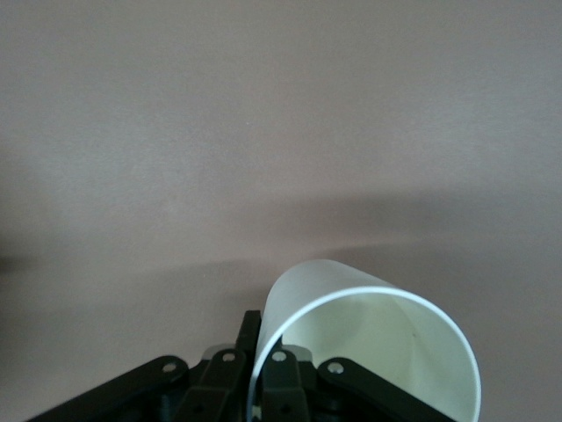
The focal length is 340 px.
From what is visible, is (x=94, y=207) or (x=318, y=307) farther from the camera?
(x=94, y=207)

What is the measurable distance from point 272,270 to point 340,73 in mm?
149

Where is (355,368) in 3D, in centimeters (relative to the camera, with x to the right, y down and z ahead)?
(2.3, 5.0, 11.0)

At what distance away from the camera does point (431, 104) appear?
245mm

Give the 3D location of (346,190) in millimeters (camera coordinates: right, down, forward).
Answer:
(45, -18, 247)

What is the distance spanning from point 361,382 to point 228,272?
0.521 feet

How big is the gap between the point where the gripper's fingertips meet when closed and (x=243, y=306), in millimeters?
88

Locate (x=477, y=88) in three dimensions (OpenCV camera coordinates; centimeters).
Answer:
(14.1, -9.2, 24.5)

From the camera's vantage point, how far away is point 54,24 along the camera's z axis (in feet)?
0.759

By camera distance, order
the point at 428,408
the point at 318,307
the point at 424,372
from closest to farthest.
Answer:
1. the point at 428,408
2. the point at 424,372
3. the point at 318,307

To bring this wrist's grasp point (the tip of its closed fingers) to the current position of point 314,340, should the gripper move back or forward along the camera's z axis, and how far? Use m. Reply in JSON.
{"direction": "forward", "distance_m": 0.031}

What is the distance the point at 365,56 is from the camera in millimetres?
241

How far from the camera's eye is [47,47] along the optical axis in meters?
0.232

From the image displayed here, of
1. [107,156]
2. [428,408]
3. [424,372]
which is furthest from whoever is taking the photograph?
[107,156]

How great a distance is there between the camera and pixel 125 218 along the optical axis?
0.796 ft

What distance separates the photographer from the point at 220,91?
23.9 centimetres

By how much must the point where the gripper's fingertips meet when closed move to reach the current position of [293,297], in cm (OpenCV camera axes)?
(1.4, -2.9, -2.7)

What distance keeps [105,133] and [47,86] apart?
0.164ft

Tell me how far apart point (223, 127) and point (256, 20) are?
78mm

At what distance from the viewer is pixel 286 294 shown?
0.154 m

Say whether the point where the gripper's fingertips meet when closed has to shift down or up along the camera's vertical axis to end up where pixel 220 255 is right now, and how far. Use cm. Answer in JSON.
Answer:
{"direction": "up", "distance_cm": 3.3}

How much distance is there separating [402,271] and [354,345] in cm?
8.5

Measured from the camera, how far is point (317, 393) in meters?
0.108

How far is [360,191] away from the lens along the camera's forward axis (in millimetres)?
247

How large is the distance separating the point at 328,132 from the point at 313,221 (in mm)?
64

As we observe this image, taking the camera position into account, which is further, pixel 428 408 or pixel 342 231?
pixel 342 231

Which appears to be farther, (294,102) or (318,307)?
(294,102)
